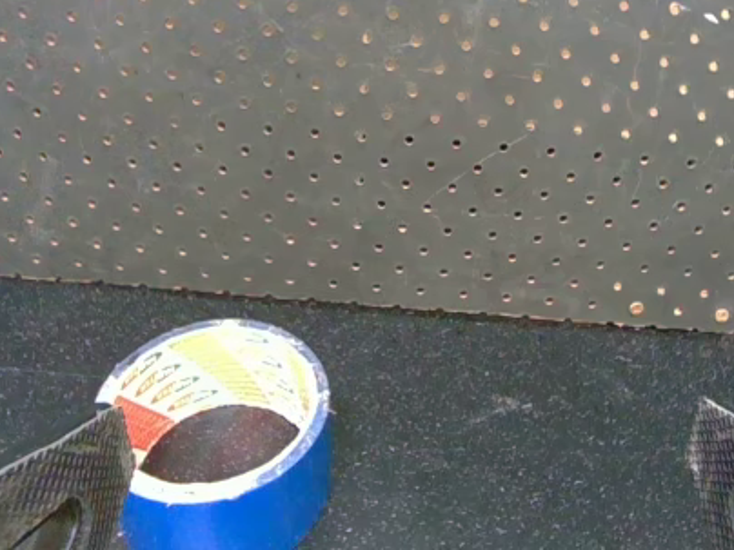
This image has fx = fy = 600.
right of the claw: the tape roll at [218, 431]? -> no
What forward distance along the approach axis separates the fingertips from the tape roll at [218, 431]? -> approx. 124 millimeters
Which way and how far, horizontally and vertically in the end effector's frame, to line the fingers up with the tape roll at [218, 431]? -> left 92 millimeters, down 140 millimeters
